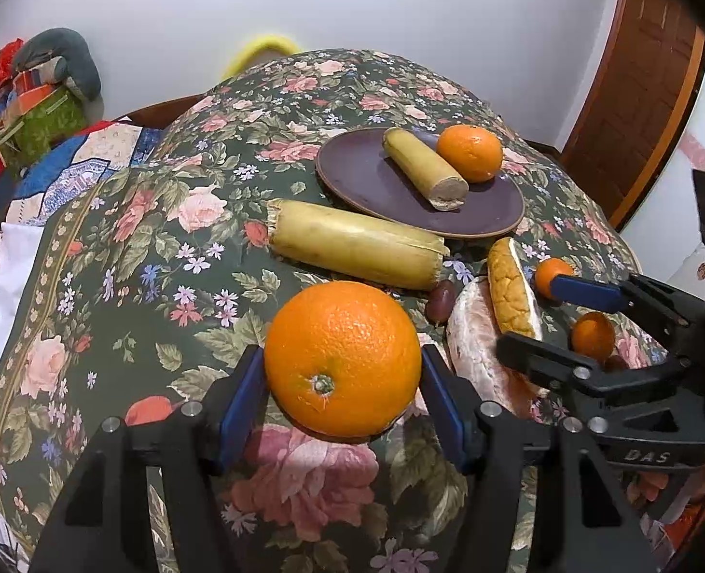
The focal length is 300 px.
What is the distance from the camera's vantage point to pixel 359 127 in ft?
1.156

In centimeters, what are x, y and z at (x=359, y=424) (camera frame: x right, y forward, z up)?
(0.2, 8.9, -4.5)

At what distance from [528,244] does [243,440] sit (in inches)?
9.89

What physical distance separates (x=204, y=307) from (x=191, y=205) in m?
0.089

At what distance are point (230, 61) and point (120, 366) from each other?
143.4 centimetres

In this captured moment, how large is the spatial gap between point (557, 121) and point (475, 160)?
2.271 m

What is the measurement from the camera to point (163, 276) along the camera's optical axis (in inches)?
5.71

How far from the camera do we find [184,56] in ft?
2.855

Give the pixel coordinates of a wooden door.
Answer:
(646,85)

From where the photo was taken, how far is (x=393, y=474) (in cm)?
10.9

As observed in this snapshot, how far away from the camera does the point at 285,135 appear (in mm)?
298

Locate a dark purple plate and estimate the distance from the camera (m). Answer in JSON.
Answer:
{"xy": [371, 176], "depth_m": 0.246}

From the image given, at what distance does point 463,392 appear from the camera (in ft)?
0.280

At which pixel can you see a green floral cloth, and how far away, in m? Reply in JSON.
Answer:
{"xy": [149, 254], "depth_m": 0.155}

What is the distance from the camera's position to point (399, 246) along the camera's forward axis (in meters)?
0.165

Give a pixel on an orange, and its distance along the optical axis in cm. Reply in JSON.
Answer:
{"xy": [470, 153], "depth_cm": 23.3}

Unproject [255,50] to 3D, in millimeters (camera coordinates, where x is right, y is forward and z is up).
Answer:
(-425, 960, 1045)

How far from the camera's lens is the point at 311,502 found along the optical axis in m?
0.096

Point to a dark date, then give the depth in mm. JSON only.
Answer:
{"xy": [440, 298], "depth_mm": 168}

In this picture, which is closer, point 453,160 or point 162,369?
point 162,369

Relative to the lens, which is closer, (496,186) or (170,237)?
(170,237)

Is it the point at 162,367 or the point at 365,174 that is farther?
the point at 365,174
